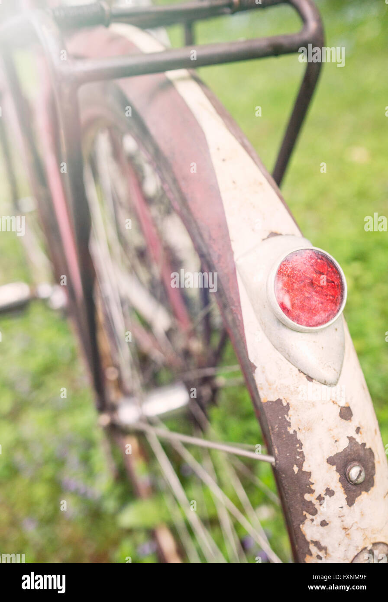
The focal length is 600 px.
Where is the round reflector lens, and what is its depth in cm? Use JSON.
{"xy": [309, 288], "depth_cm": 32.4}
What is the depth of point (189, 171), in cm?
35.7
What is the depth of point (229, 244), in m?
0.34
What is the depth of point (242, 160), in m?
0.36
